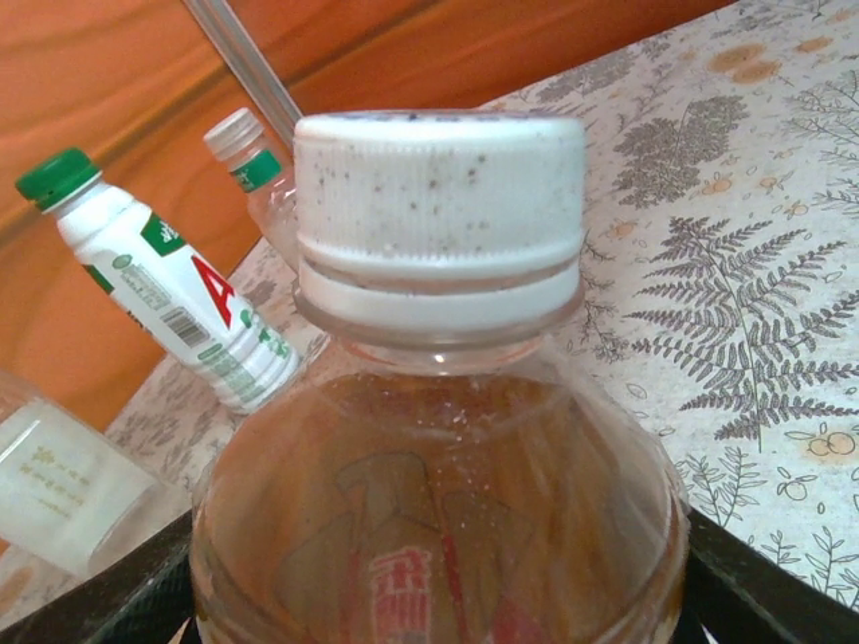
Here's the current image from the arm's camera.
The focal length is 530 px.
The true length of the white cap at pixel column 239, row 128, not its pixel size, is 4 cm.
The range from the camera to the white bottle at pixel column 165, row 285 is 32 cm.
